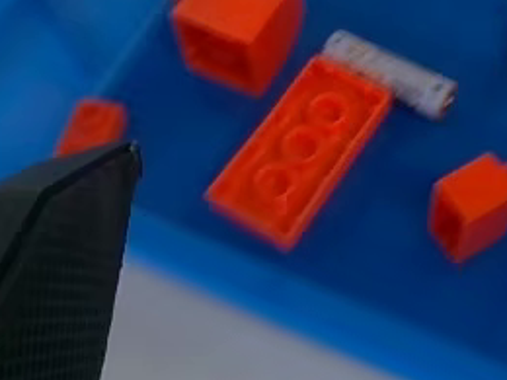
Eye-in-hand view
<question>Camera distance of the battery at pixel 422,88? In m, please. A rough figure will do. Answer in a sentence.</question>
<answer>From the lens, the battery at pixel 422,88 is about 0.25 m away.</answer>
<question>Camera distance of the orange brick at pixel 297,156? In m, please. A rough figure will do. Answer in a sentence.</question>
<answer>From the lens, the orange brick at pixel 297,156 is about 0.24 m away.</answer>
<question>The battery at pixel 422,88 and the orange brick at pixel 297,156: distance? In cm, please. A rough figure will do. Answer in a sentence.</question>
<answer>A straight line from the battery at pixel 422,88 to the orange brick at pixel 297,156 would be 5 cm long.</answer>
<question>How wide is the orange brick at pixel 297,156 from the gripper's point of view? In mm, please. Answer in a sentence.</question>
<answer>The orange brick at pixel 297,156 is approximately 32 mm in width.</answer>
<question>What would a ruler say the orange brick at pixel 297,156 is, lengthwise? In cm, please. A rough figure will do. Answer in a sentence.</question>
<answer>Tip to tip, the orange brick at pixel 297,156 measures about 6 cm.</answer>
